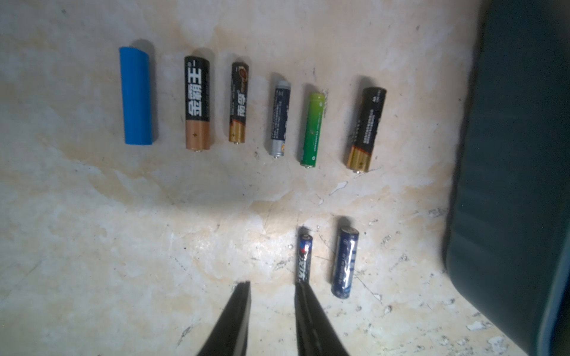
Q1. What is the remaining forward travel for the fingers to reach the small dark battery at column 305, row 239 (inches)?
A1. 1.7in.

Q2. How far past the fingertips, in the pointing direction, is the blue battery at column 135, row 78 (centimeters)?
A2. 5.9cm.

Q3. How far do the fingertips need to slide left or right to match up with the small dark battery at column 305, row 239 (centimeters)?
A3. 1.9cm to the right.

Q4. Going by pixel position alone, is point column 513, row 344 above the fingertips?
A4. No.

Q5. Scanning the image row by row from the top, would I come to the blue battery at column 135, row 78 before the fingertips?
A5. Yes.

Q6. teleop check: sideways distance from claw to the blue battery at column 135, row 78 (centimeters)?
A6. 7.9cm to the left.

